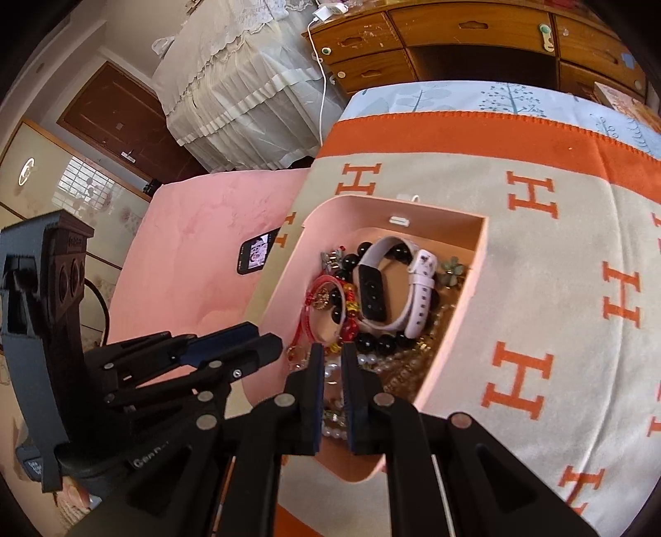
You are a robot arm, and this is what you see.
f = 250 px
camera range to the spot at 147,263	37.3 inches
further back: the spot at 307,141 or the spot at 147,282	the spot at 307,141
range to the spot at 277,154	51.9 inches
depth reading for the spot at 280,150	50.6 inches
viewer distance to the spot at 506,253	6.0 inches
